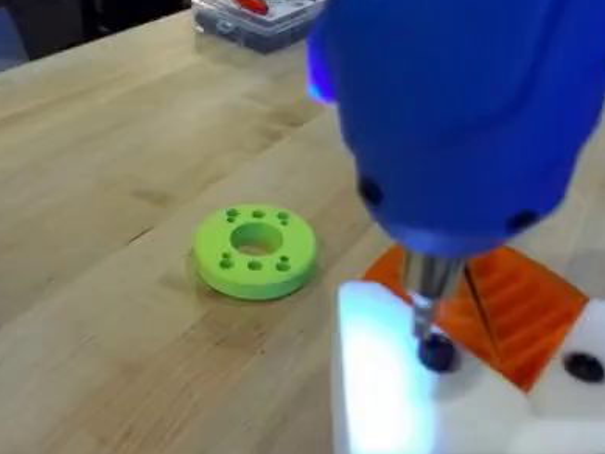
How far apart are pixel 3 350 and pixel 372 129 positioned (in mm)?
326

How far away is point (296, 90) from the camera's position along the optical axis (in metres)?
0.649

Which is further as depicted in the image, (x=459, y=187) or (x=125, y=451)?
(x=125, y=451)

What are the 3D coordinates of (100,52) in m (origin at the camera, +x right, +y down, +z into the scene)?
(-0.243, -0.211, 0.684)

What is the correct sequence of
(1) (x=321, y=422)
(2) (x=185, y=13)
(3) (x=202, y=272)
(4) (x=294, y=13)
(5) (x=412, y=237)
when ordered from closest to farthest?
(5) (x=412, y=237) < (1) (x=321, y=422) < (3) (x=202, y=272) < (4) (x=294, y=13) < (2) (x=185, y=13)

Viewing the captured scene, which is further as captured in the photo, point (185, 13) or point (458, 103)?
point (185, 13)

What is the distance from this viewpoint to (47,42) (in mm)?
2679

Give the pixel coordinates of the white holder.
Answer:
(472, 403)

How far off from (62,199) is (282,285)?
20.3 centimetres

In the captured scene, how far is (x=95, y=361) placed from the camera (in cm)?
34.0

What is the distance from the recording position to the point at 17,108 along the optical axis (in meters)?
0.564

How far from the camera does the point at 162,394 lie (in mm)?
325

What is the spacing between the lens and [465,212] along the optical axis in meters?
0.092

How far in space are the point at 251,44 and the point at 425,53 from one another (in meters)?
0.690

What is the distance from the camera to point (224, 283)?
0.382m

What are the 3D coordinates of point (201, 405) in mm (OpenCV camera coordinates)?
(-57, 100, 322)

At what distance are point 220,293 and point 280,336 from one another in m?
0.055

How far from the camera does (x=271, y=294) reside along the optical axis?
38.5 centimetres
